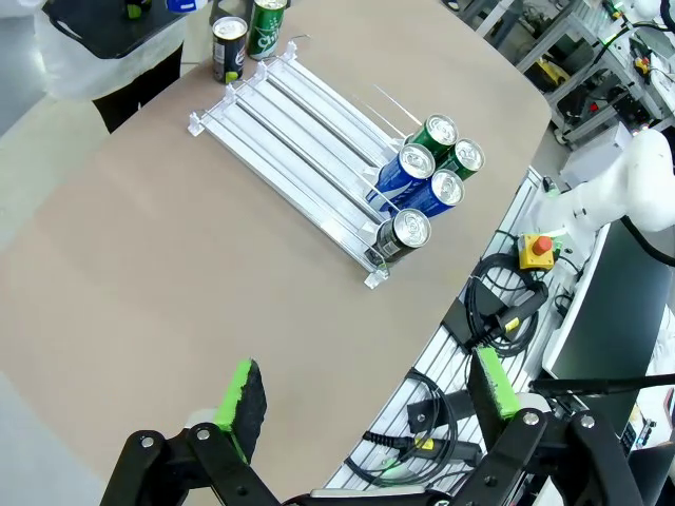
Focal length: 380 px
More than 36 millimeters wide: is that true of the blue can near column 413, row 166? Yes.
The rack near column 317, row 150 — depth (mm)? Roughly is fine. 593 millimeters.
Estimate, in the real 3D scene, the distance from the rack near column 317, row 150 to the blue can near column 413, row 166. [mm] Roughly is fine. 182 millimeters.
